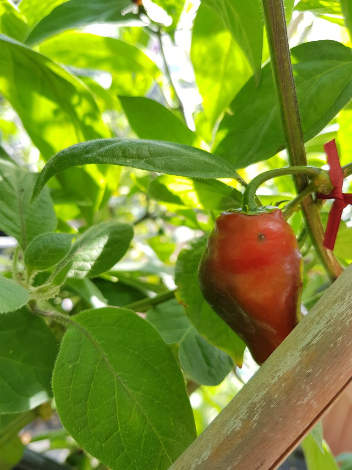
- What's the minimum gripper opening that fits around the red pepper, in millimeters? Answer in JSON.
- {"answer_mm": 43}
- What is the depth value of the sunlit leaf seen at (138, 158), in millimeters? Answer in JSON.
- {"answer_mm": 237}
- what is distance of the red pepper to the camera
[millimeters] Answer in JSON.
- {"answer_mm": 259}
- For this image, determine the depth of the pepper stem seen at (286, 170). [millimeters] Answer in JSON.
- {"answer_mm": 262}
